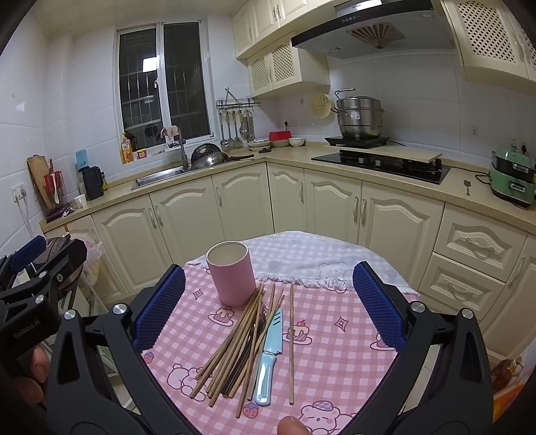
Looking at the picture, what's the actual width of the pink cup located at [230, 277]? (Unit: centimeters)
7.7 cm
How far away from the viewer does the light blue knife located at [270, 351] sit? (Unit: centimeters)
26.7 cm
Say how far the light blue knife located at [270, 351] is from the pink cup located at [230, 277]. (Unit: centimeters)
14.6 cm
